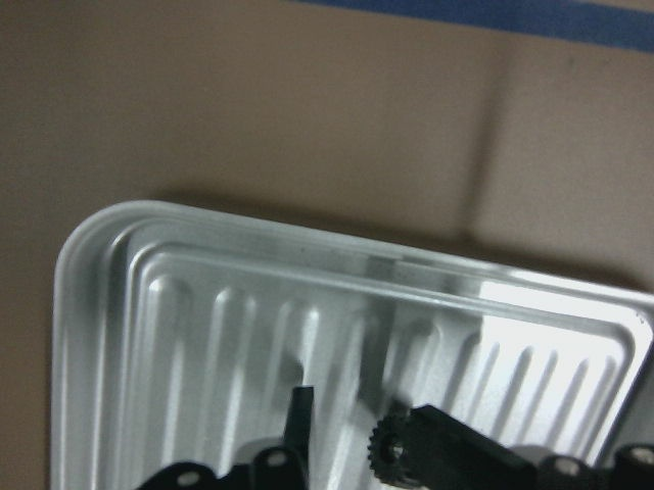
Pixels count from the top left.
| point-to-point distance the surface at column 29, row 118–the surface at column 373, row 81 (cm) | 10 |
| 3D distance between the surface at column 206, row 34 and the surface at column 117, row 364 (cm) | 10 |
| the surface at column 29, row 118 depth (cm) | 13 |
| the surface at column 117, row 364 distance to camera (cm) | 15 |
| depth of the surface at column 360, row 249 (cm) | 14 |
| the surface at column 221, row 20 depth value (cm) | 12 |
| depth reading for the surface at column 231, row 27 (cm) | 12 |
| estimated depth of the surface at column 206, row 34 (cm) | 12 |
